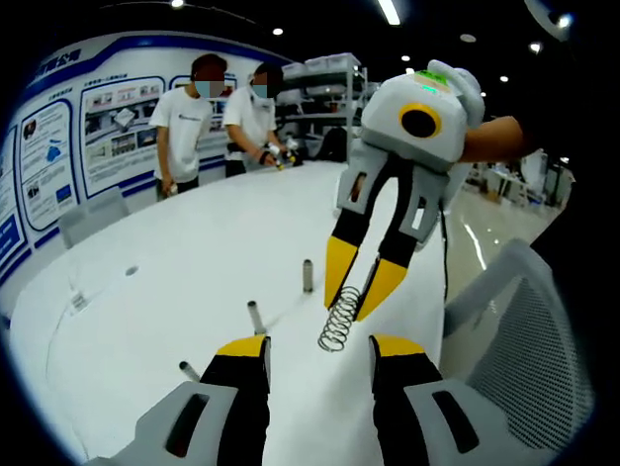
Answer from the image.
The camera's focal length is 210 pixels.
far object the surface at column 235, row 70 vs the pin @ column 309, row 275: surface at column 235, row 70
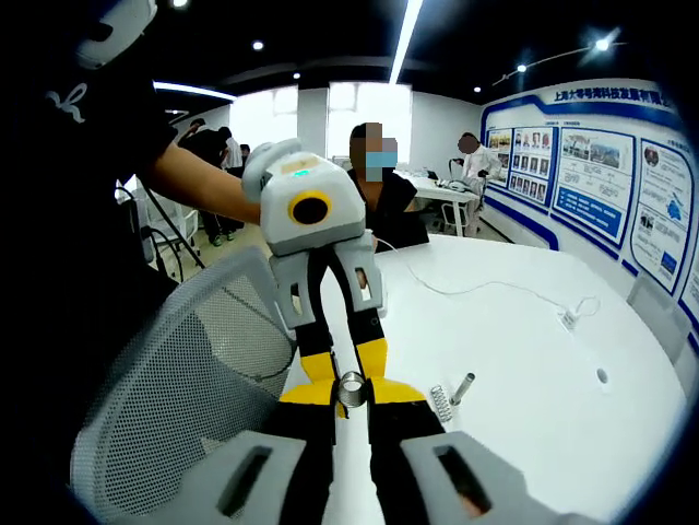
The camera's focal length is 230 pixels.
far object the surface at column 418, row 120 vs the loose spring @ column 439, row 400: surface at column 418, row 120
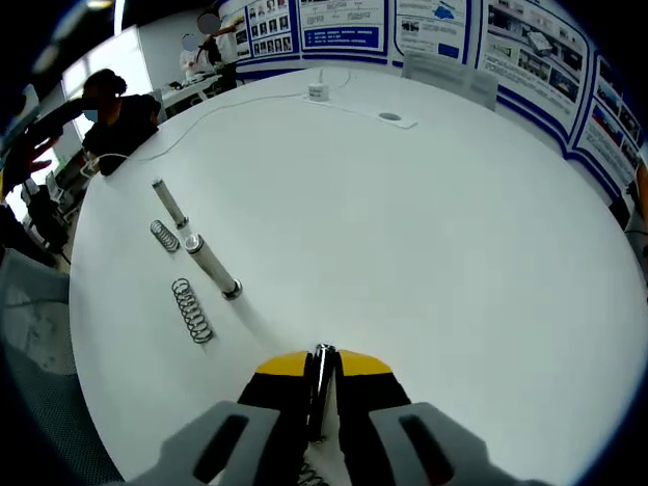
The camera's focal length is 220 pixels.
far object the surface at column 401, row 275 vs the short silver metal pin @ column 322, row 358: surface at column 401, row 275
